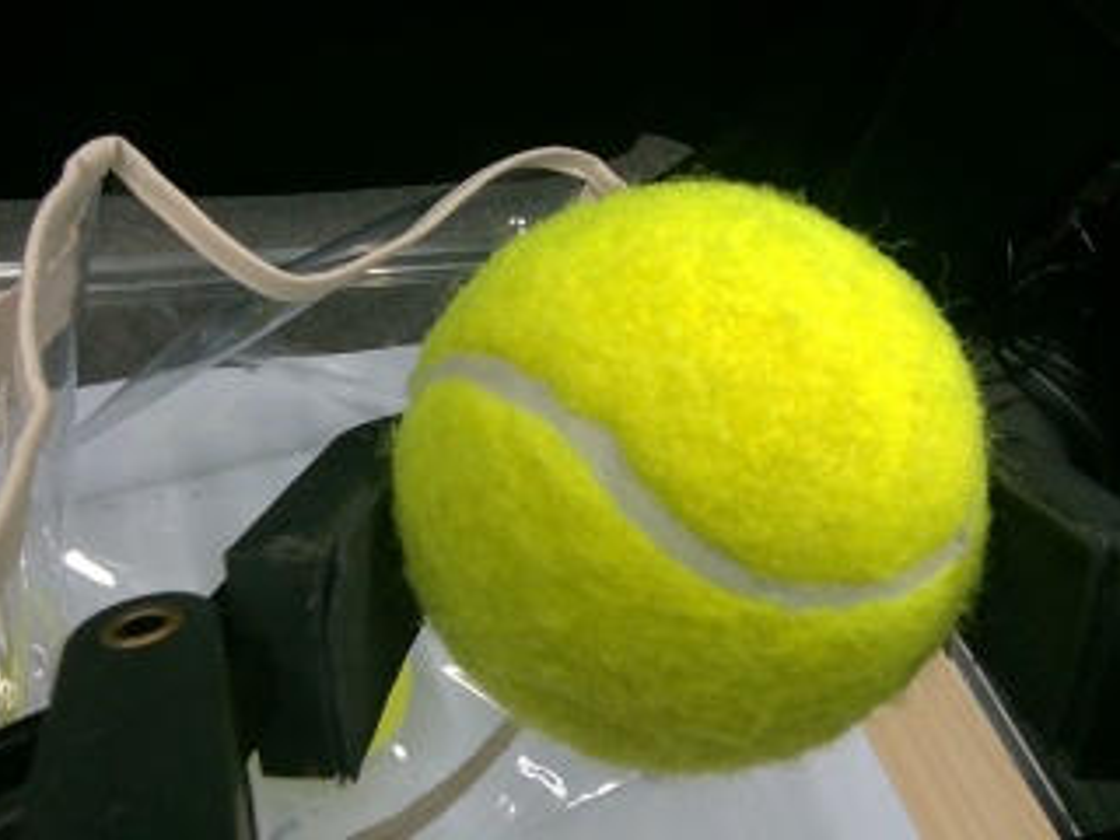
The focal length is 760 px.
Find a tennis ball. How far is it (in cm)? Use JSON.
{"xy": [691, 460], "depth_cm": 6.0}
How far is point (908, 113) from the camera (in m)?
1.26
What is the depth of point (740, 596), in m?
0.06
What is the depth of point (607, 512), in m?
0.06
